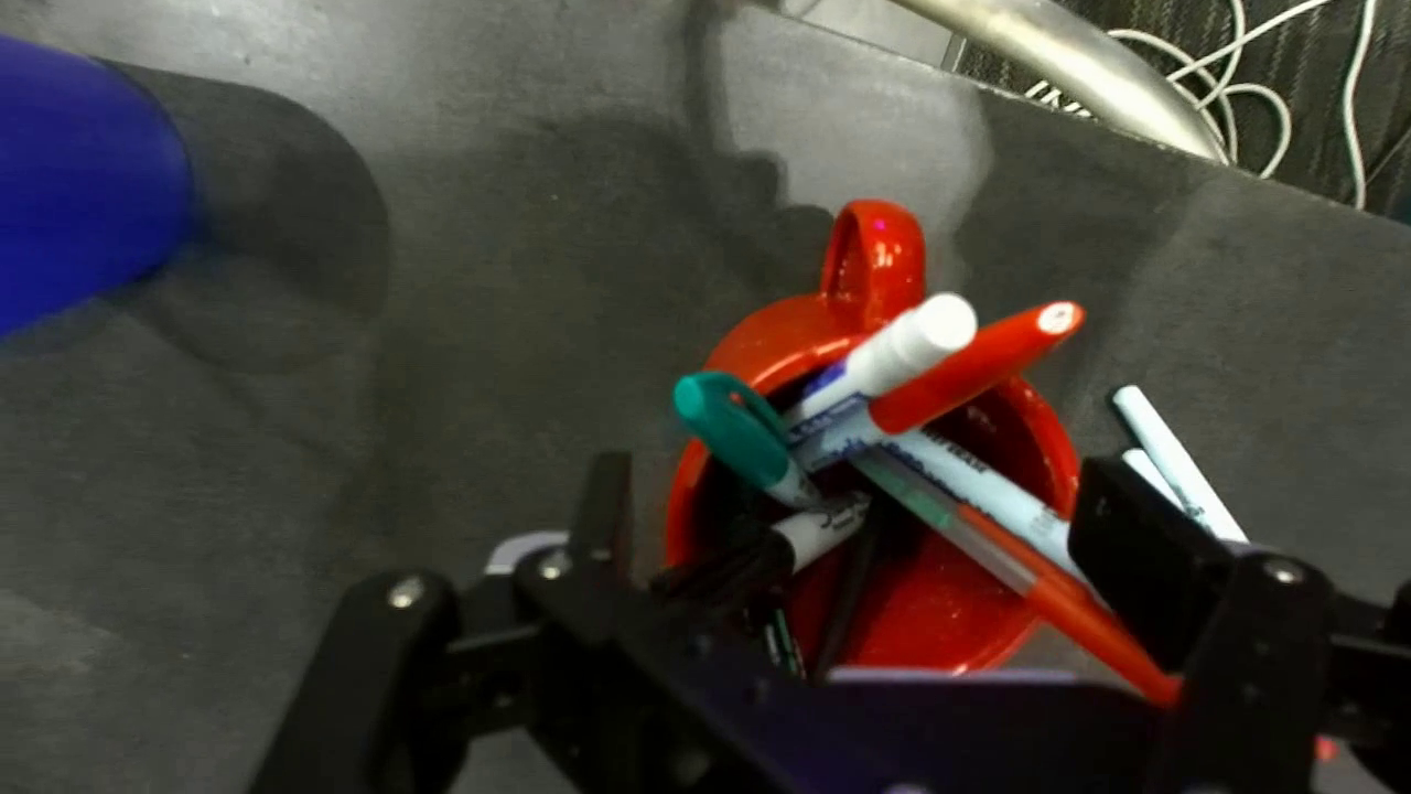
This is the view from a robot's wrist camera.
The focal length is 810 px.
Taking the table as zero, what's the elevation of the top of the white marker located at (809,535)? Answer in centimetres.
7.6
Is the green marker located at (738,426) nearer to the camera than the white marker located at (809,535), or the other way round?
green marker
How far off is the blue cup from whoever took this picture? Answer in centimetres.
19.0
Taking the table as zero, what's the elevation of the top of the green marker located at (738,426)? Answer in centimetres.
10.1
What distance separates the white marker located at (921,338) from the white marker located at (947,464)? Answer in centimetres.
6.7
